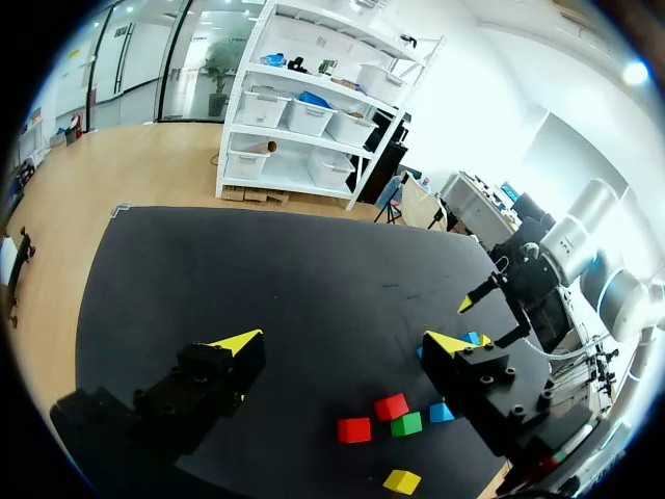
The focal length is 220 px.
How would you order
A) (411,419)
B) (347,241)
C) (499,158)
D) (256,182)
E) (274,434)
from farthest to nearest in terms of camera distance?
(499,158) > (256,182) > (347,241) > (411,419) > (274,434)

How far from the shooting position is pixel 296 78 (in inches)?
39.97

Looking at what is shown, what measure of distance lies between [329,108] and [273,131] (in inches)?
16.46

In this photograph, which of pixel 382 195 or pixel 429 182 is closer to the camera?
pixel 382 195

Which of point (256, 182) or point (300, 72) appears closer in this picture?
point (300, 72)

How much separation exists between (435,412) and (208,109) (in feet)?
11.447

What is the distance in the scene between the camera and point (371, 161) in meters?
1.657

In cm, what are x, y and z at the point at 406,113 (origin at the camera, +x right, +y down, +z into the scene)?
(60.3, -131.5, 168.5)

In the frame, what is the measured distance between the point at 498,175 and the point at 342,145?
10.081 ft

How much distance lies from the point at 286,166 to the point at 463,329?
172.8 centimetres

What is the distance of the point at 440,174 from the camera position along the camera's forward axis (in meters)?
2.765

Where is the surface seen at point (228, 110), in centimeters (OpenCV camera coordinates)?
(-69.1, -86.5, 97.8)

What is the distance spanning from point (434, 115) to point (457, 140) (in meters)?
0.555

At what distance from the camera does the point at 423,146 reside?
2.407 m

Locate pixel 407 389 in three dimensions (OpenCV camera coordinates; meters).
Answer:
(0.099, 0.206, 0.277)

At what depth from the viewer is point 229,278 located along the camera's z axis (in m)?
0.285

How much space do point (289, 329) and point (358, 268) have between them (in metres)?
0.184

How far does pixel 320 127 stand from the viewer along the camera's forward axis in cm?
129.3

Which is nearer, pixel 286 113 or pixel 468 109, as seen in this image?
pixel 286 113

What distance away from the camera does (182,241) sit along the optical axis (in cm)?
28.2

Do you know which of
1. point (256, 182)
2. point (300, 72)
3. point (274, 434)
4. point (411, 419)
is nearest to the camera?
point (274, 434)

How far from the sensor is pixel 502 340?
28.1 centimetres

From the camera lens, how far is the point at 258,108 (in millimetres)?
1042
